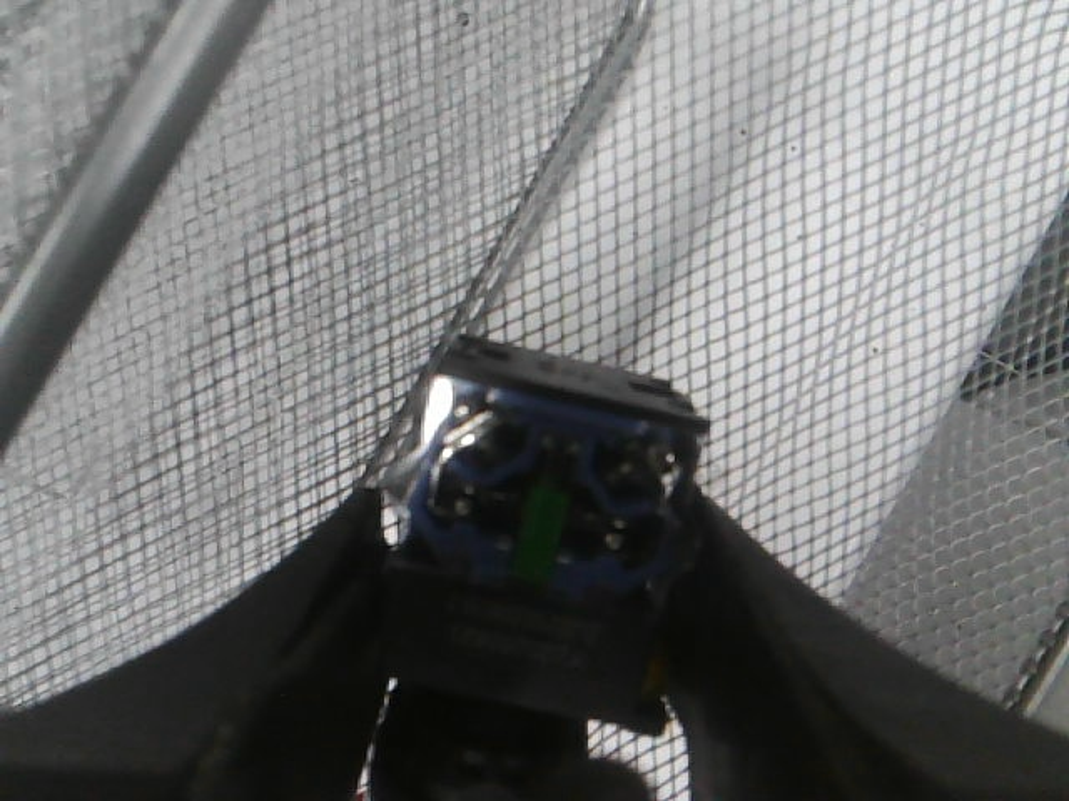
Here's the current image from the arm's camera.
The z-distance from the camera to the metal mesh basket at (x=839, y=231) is 23.5 centimetres.
